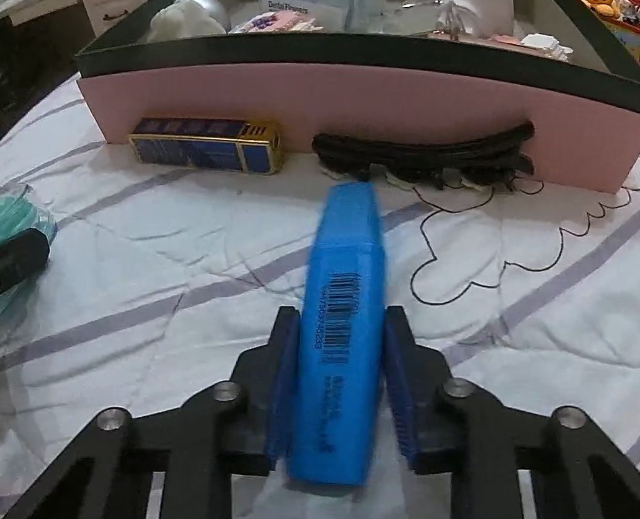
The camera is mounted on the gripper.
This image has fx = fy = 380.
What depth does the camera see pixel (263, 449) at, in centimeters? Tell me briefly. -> 7.0 centimetres.
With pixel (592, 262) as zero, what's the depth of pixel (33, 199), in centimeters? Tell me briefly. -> 4.8 centimetres more distance.
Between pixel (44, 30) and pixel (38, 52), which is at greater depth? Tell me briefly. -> Pixel (44, 30), by depth.
